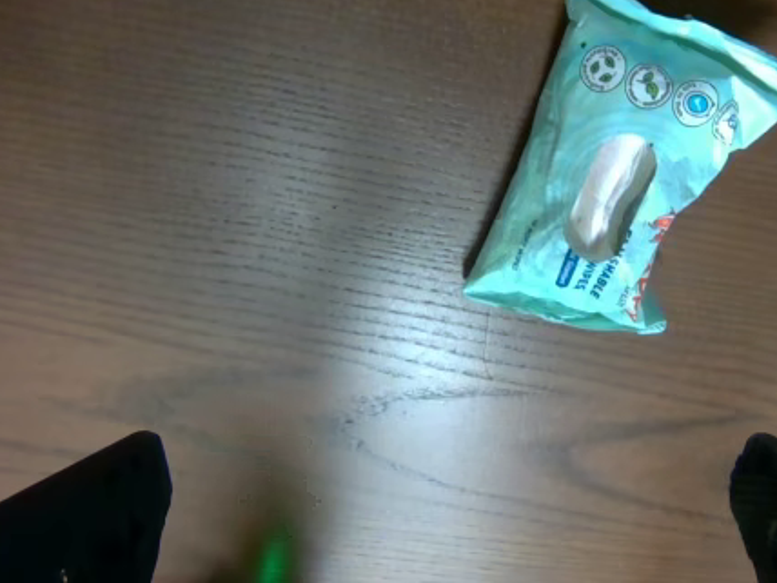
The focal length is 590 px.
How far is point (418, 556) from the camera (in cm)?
34.0
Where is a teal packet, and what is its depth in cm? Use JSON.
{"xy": [665, 93], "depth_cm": 18.1}
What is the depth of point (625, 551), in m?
0.345
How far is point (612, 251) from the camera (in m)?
0.201
